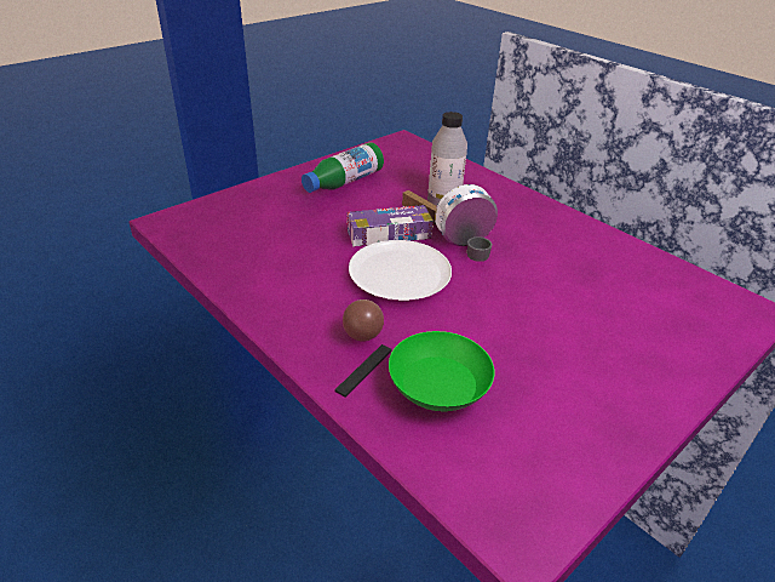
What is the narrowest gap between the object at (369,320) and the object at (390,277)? ~4.1 cm
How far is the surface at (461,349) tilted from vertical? ~34°
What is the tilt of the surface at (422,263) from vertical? ~90°
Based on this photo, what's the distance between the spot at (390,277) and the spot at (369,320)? ~14.0 cm
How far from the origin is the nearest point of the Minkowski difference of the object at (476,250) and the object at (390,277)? ~3.8 cm
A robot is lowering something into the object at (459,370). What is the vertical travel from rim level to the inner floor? ~2.4 cm
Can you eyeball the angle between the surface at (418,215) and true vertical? ~89°
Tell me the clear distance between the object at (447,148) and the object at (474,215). ~7.9 cm
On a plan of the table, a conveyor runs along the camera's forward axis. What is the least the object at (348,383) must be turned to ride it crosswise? ~56°
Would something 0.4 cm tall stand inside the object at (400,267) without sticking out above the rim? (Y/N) Y
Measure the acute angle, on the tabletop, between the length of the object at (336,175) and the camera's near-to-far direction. ~43°
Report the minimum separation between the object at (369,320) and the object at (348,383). ~1.1 cm
